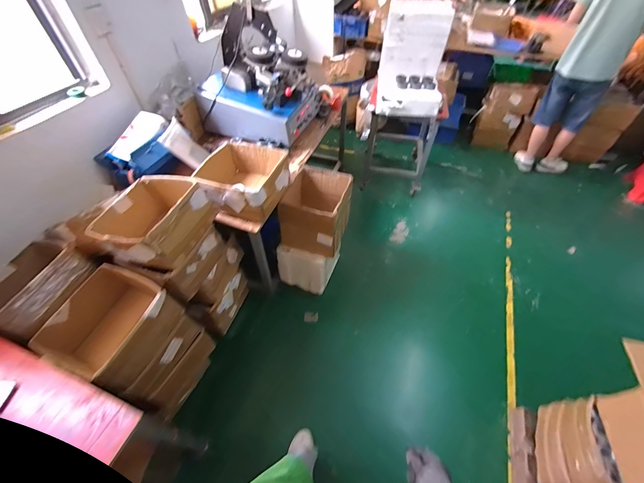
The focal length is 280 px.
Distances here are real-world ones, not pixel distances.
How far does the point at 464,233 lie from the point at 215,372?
1969 millimetres

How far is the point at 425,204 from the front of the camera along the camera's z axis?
2.284m

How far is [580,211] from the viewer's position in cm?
214.9

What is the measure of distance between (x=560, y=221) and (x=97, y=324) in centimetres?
288.4

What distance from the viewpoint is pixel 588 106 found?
79.69 inches

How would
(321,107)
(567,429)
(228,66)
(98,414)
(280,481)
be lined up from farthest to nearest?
(321,107), (228,66), (567,429), (98,414), (280,481)

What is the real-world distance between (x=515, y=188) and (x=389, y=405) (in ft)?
6.743

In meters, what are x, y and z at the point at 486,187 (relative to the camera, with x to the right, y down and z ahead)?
(1.429, -0.467, 2.462)

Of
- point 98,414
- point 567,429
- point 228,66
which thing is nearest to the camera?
point 98,414

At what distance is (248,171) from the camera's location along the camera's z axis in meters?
1.444

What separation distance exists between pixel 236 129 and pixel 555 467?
7.014ft

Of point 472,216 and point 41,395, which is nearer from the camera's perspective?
point 41,395

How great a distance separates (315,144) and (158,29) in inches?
38.47

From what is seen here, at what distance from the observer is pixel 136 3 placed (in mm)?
1355

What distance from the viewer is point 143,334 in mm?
920

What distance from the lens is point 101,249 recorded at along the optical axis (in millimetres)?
1091

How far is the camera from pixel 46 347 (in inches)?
37.95

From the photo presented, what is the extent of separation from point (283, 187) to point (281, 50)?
2.439 ft

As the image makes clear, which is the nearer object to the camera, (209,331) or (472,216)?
(209,331)

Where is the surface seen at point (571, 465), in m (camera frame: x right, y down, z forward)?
(0.881, 0.793, 1.000)

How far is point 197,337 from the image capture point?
3.983 feet

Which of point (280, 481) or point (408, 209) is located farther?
point (408, 209)

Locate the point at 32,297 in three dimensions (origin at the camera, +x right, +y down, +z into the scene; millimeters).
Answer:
(-962, 188, 939)
